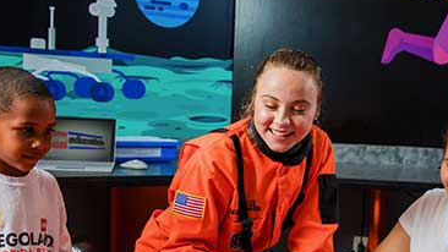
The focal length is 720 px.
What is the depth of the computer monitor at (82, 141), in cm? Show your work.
Opposite edges: (39, 163), (114, 163)
True size ≈ 35.7 cm
Size in the image = 114 − 39 = 75 px
Distance from the camera = focal length × true size ÷ size in the image = 720 × 35.7 ÷ 75 = 342.7 cm
